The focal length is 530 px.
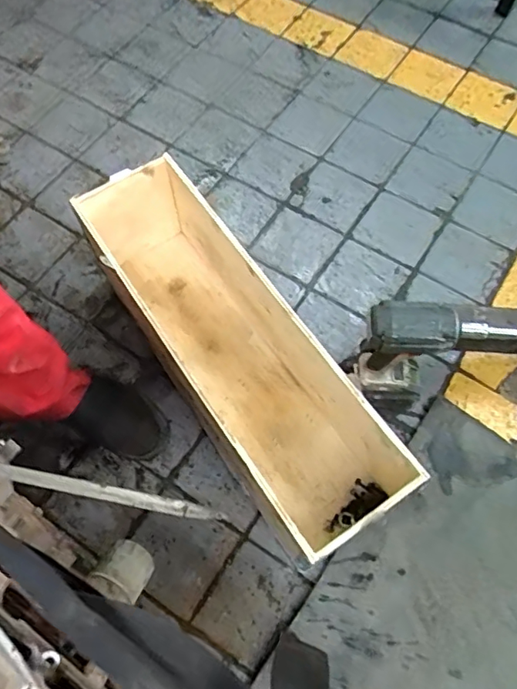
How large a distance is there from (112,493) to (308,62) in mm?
1376

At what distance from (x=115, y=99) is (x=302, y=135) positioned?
0.479 meters

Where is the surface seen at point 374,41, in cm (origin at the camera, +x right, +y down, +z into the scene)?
(29.2, -76.1, 135.8)

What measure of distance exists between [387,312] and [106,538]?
0.562 meters

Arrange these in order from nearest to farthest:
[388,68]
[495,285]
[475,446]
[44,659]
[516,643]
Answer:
1. [44,659]
2. [516,643]
3. [475,446]
4. [495,285]
5. [388,68]

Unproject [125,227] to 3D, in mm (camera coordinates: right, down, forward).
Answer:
(-248, -218, 989)

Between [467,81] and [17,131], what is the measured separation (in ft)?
3.607

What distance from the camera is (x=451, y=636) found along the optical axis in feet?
2.565

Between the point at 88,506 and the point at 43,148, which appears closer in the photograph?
the point at 88,506

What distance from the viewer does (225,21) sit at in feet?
4.672

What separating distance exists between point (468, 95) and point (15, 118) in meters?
1.111

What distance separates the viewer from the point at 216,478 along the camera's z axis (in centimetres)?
88.4

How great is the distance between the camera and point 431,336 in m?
0.707

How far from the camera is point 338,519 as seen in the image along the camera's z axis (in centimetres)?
81.5

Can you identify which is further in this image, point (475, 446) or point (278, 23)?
point (278, 23)

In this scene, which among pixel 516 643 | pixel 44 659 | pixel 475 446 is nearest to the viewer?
pixel 44 659

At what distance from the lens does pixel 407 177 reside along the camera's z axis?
1.170 m

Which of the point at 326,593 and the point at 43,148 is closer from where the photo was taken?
the point at 326,593

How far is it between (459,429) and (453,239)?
0.429 m

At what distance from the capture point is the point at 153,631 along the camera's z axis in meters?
0.422

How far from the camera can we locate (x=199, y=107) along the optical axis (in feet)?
4.325

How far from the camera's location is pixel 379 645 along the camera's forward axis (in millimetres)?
770

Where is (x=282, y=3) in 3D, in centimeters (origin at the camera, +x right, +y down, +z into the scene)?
(6.3, -91.2, 144.0)
